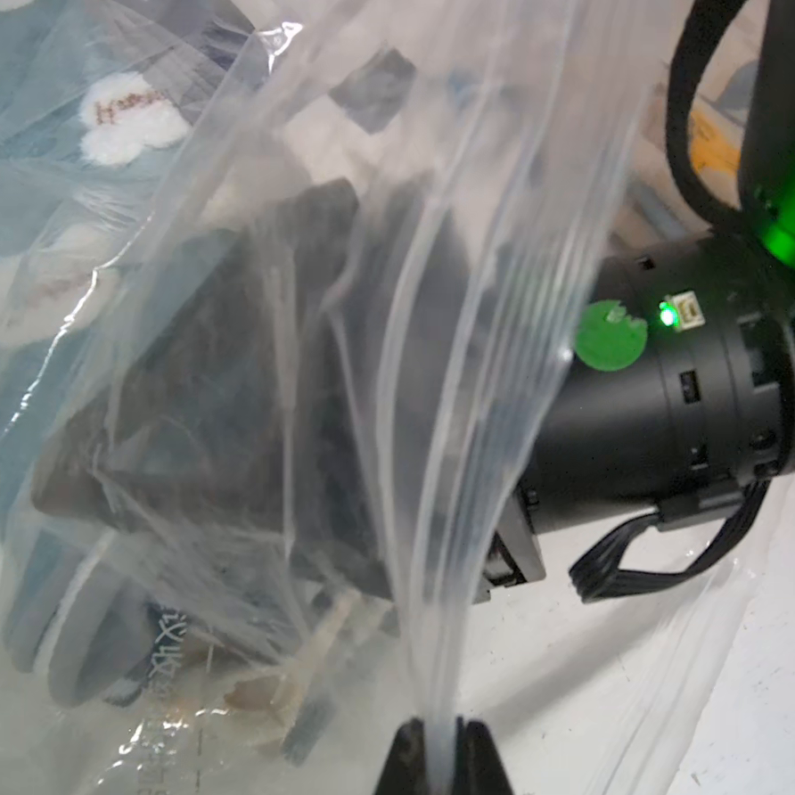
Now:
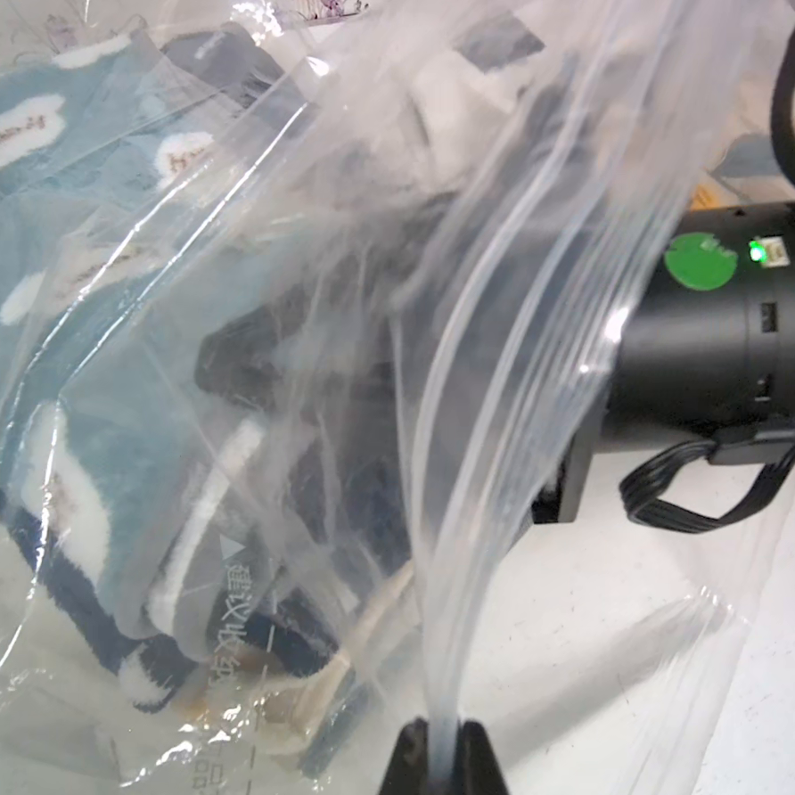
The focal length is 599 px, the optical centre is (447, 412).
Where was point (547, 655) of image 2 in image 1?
[542, 635]
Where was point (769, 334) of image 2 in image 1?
moved
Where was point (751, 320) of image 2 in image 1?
moved
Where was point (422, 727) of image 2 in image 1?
on the gripper
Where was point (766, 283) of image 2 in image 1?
moved
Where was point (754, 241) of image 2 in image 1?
moved
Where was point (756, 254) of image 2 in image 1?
moved
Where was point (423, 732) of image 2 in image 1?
on the gripper
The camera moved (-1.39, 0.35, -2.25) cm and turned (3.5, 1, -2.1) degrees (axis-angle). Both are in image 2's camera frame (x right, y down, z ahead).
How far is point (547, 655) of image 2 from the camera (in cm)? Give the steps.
In image 1: (542, 635)
Lens distortion: small, but non-square pixels can throw off triangulation
Depth by eye ≈ 29.8 cm
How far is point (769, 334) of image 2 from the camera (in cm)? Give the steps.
In image 1: it moved, so can't triangulate
Depth by eye ≈ 13.5 cm
